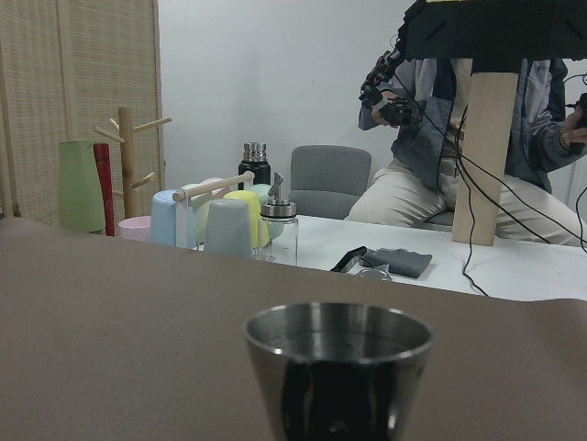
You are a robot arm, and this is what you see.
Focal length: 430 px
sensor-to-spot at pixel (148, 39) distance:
1701 mm
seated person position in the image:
(424, 147)
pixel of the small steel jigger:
(338, 368)
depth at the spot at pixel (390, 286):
487 mm
